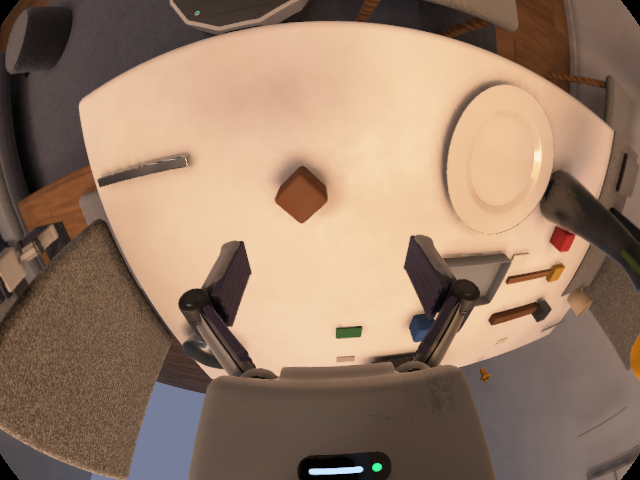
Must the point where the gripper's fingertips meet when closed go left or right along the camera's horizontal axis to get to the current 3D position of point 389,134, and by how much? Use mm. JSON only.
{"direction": "right", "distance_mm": 87}

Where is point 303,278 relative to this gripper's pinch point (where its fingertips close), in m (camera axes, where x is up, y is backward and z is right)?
(-0.060, -0.274, -0.034)

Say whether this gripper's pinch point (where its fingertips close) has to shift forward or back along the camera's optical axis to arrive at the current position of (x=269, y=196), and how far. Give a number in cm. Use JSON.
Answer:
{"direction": "forward", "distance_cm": 18.8}

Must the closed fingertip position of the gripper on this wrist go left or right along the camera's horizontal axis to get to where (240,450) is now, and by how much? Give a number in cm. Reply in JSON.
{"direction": "left", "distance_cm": 2.2}

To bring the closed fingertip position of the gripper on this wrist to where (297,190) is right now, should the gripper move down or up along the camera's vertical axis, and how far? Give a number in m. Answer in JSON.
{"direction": "up", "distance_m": 0.067}

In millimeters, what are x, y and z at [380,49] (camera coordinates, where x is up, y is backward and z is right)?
(236, -213, 75)

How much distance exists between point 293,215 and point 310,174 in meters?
0.06

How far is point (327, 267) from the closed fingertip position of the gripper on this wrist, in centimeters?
26.4

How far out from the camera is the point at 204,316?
83mm

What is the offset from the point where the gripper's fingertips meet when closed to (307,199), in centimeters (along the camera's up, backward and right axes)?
(5.7, -13.8, -2.0)

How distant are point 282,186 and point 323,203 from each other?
0.196 feet

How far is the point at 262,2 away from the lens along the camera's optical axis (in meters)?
0.45

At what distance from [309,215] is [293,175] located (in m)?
0.06

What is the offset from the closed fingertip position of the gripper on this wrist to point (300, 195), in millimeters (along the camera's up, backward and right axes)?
(61, -135, -28)

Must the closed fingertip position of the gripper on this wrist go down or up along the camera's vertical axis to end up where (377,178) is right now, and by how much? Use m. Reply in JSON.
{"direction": "up", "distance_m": 0.095}

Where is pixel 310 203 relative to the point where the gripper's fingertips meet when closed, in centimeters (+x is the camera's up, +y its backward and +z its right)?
(5.2, -14.1, -1.6)

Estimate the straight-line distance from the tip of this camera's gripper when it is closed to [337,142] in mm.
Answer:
201

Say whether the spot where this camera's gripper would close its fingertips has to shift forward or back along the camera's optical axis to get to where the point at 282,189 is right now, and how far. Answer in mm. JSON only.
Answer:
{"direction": "forward", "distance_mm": 139}

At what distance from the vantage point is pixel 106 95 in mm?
208

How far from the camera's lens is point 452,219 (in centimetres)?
34.6
